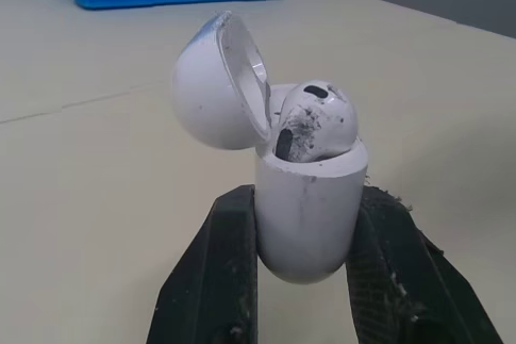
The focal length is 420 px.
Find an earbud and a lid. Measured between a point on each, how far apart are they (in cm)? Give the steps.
Earbud: pixel (319, 121), depth ≈ 7.0 cm
Lid: pixel (219, 86), depth ≈ 6.6 cm
Offset in the image plane ≈ 1.7 cm
Depth offset = 7.0 - 6.6 = 0.4 cm
Distance = sqrt(offset in the image plane^2 + depth offset^2) = sqrt(1.7^2 + 0.4^2) = 1.7 cm
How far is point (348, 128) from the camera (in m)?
0.072
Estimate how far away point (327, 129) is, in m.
0.070
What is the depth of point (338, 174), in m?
0.069
